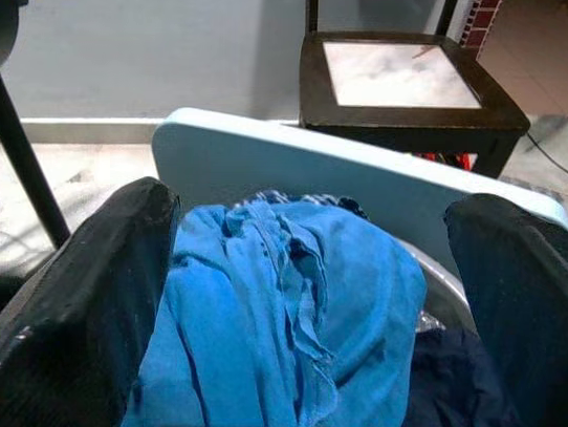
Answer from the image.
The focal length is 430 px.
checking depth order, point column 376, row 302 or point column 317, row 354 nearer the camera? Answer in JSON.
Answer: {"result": "point column 317, row 354"}
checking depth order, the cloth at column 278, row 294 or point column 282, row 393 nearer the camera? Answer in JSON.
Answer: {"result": "point column 282, row 393"}
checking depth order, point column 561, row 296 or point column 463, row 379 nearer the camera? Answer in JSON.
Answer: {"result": "point column 561, row 296"}
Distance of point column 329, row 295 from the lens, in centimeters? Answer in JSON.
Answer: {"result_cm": 25.0}
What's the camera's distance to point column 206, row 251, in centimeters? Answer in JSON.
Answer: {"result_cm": 25.1}
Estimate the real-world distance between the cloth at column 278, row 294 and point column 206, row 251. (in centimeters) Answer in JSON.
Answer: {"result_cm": 4.9}
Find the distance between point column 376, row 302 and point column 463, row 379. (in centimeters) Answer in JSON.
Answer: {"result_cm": 7.6}
